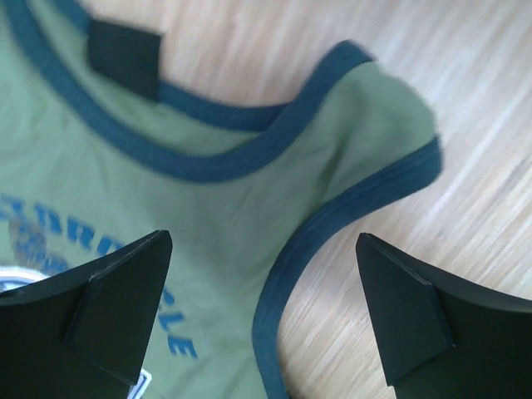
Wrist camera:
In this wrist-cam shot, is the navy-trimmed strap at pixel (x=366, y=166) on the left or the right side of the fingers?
right
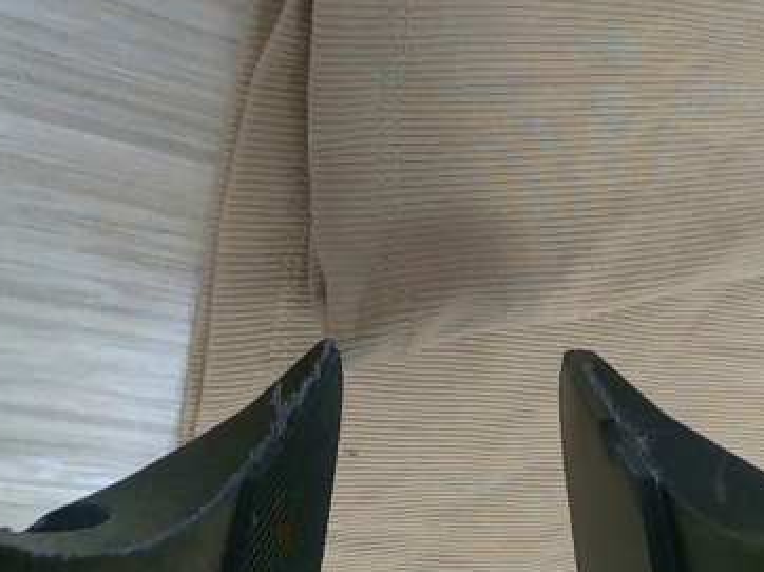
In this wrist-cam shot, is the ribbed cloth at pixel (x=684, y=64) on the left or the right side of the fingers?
right
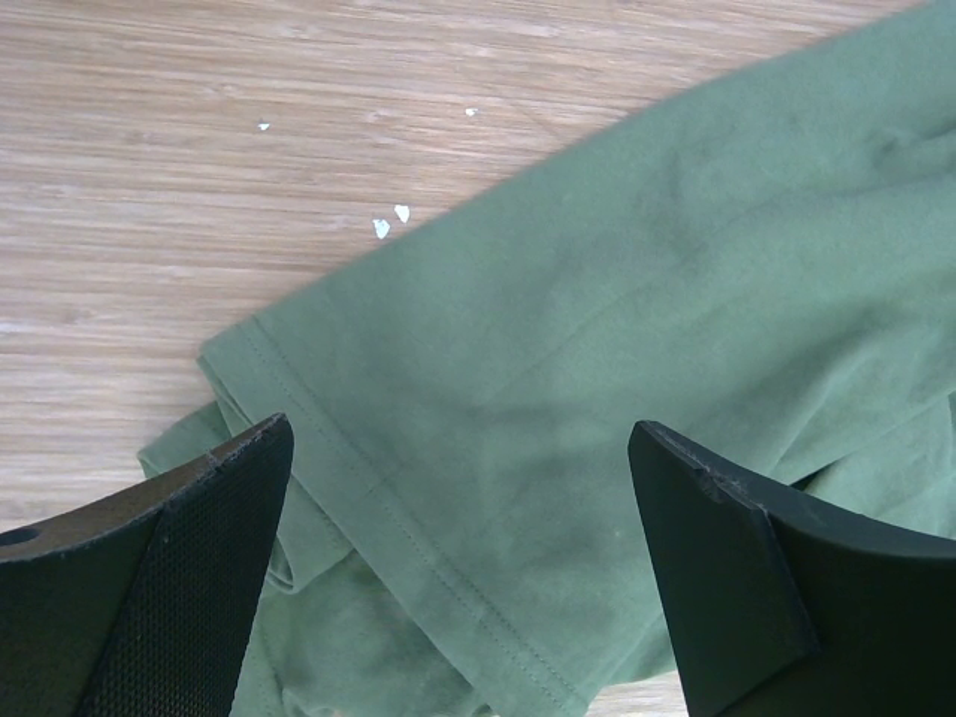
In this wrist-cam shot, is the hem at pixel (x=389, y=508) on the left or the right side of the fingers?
left
